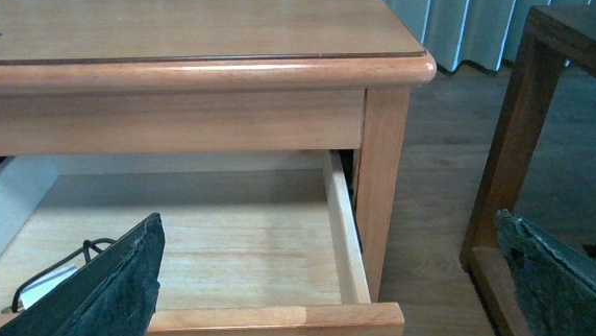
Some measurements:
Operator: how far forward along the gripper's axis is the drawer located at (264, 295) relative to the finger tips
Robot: 17.2 centimeters
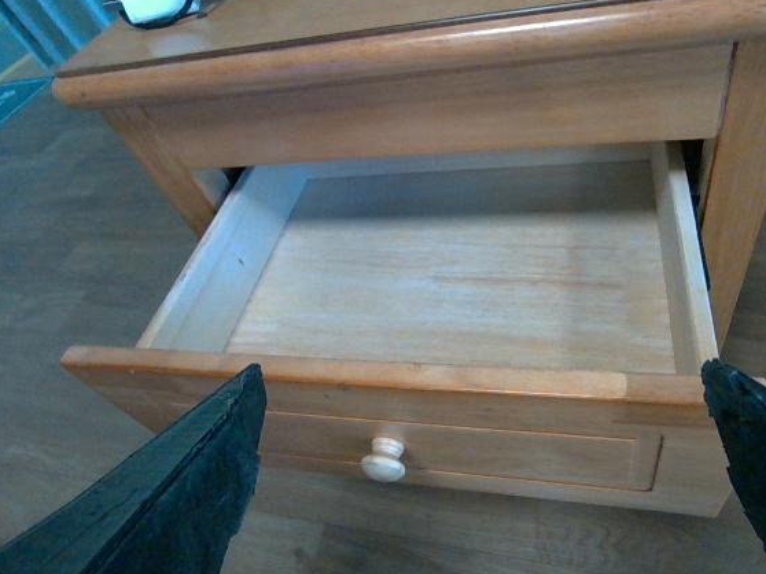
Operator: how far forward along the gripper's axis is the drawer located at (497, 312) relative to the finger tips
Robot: 25.5 centimeters
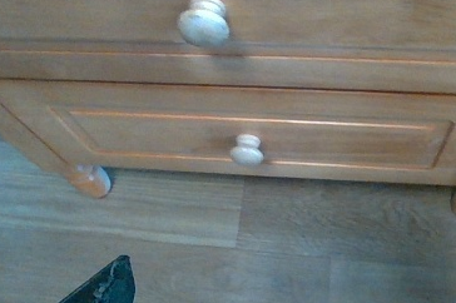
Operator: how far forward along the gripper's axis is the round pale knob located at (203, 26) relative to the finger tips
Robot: 17.7 centimeters
